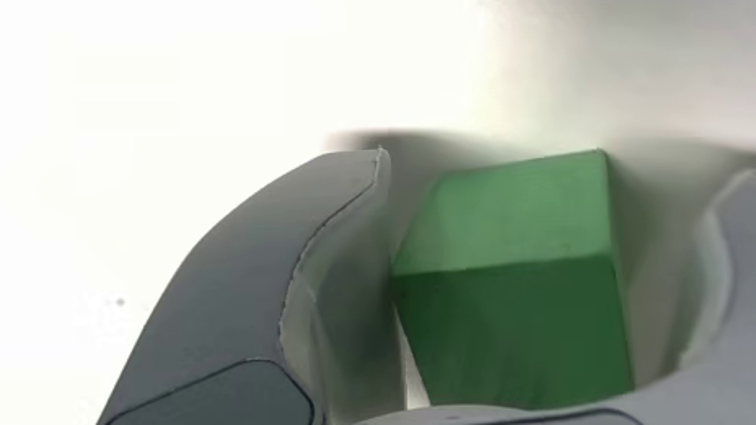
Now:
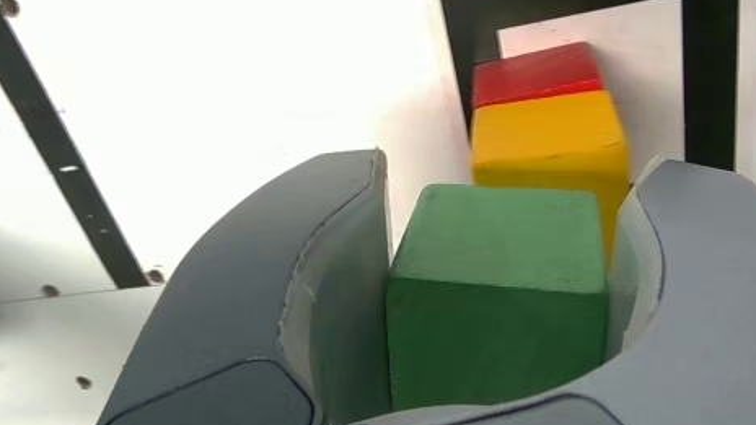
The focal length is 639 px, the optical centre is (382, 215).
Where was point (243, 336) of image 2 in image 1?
on the gripper
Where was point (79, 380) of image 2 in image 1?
out of view
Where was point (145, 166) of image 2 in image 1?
out of view
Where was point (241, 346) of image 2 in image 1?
on the gripper
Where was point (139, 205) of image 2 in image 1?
out of view
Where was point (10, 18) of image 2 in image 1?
out of view
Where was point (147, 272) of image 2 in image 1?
out of view
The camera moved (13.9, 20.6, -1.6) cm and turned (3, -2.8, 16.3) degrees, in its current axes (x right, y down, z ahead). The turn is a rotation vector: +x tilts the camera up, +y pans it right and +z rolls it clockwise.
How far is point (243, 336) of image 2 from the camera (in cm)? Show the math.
Match in image 1: it moves with the camera, so can't triangulate
Depth by eye ≈ 7.8 cm
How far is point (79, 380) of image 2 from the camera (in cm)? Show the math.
Match in image 1: out of view, so can't triangulate
Depth by eye ≈ 36.7 cm
